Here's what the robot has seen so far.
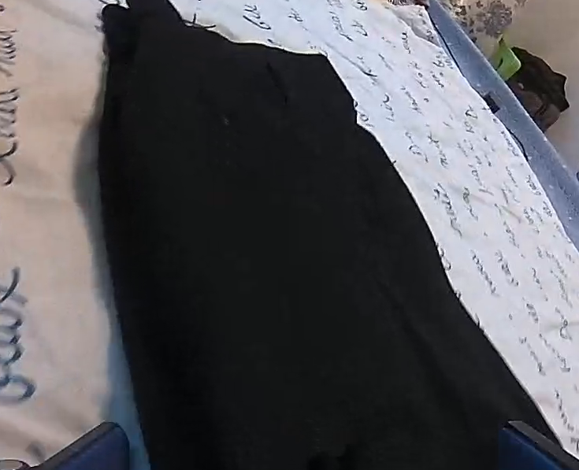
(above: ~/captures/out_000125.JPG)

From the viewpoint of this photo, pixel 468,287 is 37.2 centimetres away.
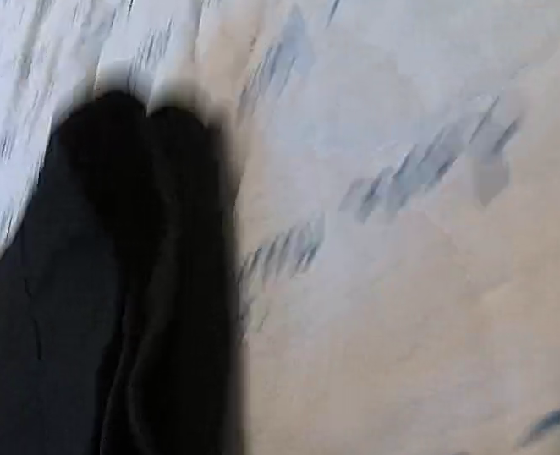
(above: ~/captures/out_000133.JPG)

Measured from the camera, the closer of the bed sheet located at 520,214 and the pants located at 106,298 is the bed sheet.
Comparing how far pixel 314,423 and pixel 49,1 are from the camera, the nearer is pixel 314,423.
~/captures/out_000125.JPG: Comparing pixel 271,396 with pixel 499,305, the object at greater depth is pixel 499,305.
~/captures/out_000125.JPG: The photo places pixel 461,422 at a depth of 24.7 centimetres.
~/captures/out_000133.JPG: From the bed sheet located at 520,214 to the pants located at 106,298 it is 10.9 centimetres.
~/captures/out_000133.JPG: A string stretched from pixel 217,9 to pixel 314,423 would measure 16.7 centimetres.
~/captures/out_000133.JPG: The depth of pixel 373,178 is 15.0 centimetres.
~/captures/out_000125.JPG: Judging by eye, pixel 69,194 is 18.7 centimetres from the camera.
